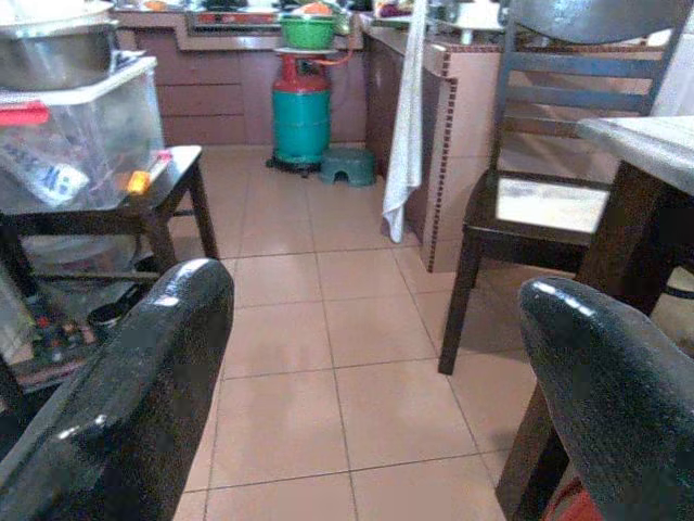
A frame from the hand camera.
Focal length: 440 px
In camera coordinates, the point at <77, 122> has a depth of 814 millimetres.
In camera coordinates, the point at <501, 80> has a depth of 1094 millimetres.
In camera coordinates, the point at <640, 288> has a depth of 478 millimetres.
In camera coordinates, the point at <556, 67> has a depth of 1051 millimetres.
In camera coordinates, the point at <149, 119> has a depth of 1103 millimetres.
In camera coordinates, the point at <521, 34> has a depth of 1134 millimetres.
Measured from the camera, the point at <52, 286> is 1068 millimetres away.
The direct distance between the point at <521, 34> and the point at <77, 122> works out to 1053 millimetres.
